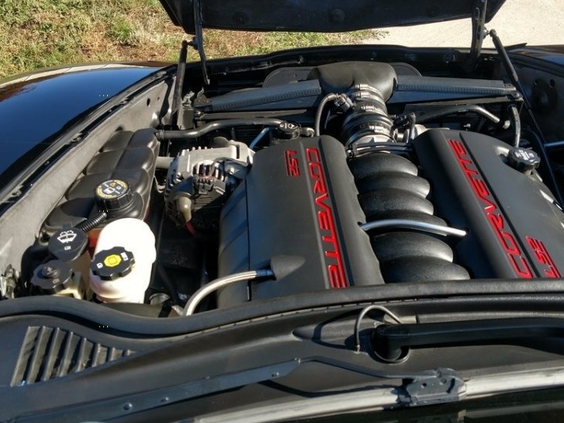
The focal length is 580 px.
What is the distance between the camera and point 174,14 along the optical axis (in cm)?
225

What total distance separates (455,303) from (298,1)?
1.56 meters

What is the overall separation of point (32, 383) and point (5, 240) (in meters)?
0.48

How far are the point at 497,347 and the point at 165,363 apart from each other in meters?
0.63

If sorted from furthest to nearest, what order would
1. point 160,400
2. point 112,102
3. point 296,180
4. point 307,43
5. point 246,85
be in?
point 307,43 → point 246,85 → point 112,102 → point 296,180 → point 160,400

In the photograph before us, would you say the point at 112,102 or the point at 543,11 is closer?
the point at 112,102

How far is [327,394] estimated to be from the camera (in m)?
1.04

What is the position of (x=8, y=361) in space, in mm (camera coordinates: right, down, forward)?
(-499, 274, 1095)

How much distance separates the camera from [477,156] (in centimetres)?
168

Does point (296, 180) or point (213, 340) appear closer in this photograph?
point (213, 340)

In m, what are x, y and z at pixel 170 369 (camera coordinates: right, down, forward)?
(-0.20, 0.29, 1.07)

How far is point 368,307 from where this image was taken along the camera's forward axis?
107 centimetres

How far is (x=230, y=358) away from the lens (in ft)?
3.52

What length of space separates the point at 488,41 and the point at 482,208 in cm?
400

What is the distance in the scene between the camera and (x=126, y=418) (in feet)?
3.35

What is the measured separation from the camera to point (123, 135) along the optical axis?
192cm

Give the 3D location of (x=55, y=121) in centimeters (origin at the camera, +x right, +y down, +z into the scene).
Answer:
(-72, -29, 192)

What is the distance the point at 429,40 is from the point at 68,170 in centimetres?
433

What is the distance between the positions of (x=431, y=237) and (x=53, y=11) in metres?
4.96

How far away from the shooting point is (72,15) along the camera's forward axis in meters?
5.29

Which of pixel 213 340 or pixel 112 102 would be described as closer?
pixel 213 340

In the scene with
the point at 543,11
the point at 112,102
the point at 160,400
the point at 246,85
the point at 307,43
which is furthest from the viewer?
the point at 543,11

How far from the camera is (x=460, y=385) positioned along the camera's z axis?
991mm
